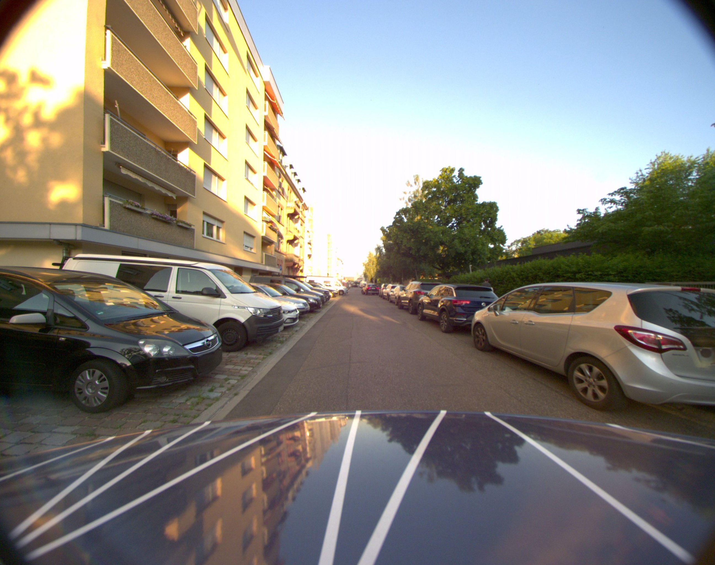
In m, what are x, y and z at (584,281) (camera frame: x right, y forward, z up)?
(7.89, 8.77, 0.14)

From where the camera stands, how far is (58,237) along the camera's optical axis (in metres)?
7.10

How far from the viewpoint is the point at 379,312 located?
45.5ft

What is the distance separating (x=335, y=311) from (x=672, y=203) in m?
14.6

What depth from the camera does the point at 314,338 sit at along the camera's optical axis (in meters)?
7.80

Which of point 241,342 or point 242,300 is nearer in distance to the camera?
point 241,342

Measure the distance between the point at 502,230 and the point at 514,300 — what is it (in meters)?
24.4

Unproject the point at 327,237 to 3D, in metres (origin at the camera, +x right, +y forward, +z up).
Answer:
(-7.66, 60.97, 11.48)

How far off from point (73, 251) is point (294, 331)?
725 centimetres

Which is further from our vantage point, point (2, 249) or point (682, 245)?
point (682, 245)

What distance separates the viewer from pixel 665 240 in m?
9.04

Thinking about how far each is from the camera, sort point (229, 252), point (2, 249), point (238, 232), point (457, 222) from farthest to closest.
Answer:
1. point (457, 222)
2. point (238, 232)
3. point (229, 252)
4. point (2, 249)

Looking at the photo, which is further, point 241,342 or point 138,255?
point 138,255

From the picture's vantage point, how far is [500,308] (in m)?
5.06

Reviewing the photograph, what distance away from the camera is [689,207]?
9.72 m

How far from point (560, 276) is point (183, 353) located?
39.7 feet

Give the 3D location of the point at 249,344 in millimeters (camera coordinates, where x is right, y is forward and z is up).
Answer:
(-2386, 5471, -1293)

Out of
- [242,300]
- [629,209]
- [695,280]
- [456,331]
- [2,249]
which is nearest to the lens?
[242,300]

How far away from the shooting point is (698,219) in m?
8.50

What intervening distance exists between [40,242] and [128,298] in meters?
6.10

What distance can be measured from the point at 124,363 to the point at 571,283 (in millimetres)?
12417

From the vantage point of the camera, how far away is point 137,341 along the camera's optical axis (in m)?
3.27

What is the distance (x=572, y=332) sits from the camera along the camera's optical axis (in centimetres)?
336
